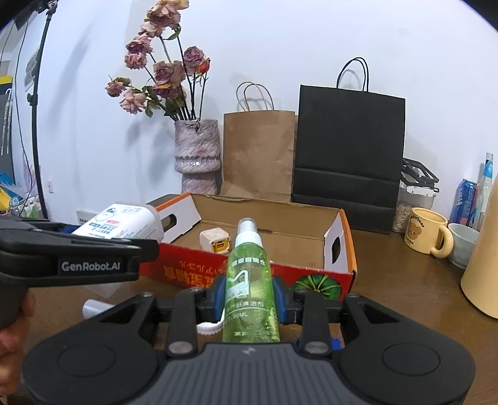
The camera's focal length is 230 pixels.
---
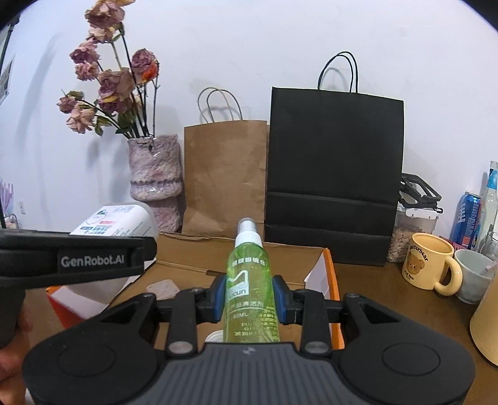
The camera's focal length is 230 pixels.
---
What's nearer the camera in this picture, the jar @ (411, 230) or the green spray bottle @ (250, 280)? green spray bottle
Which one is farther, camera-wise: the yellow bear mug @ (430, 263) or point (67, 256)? yellow bear mug @ (430, 263)
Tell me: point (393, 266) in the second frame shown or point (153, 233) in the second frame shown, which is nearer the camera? point (153, 233) in the second frame shown
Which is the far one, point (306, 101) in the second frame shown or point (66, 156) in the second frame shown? point (66, 156) in the second frame shown
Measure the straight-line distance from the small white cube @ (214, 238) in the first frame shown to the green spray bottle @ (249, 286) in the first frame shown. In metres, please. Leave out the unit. 0.268
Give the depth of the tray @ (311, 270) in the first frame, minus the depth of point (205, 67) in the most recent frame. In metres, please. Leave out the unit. -0.240
